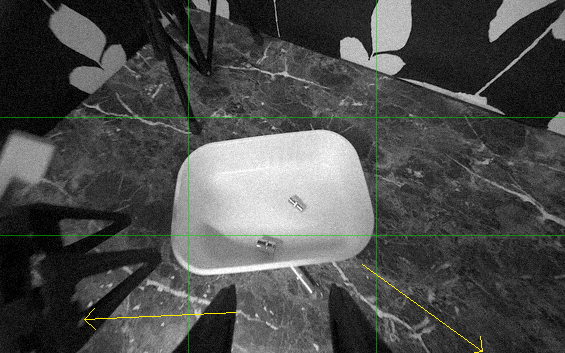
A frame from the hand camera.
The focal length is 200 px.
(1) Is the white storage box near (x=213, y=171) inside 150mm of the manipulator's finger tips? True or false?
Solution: false
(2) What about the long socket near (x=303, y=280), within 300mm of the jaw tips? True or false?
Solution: true
